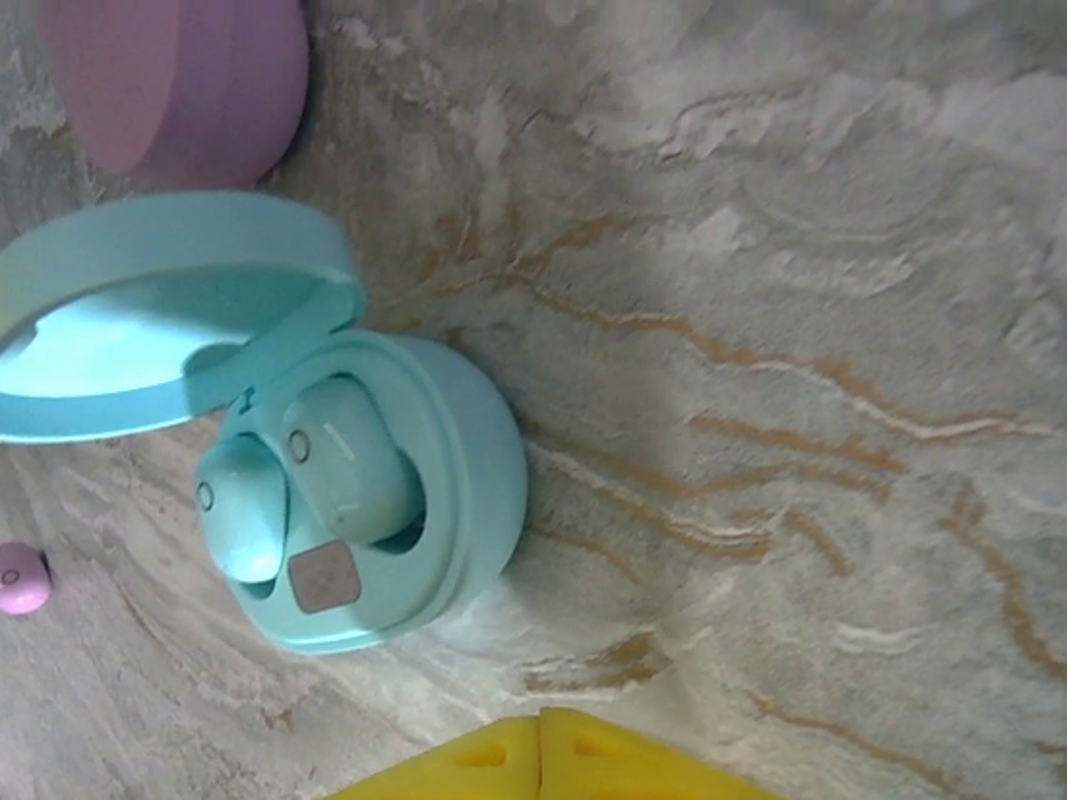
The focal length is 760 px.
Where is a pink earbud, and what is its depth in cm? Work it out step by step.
Location: (14, 570)
Endpoints: (5, 545), (28, 613)
Apparent size = √((28 − 5)² + (613 − 545)²) = 72 px
Actual size ≈ 2.1 cm
Depth = focal length × actual size ÷ apparent size = 760 × 2.1 ÷ 72 = 22.2 cm
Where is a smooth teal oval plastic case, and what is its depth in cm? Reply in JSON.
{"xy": [138, 314], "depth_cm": 9.4}
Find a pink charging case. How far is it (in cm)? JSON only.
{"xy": [182, 92], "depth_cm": 10.3}
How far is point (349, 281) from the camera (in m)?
0.087
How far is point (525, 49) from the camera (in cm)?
9.4
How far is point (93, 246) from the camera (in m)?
0.068
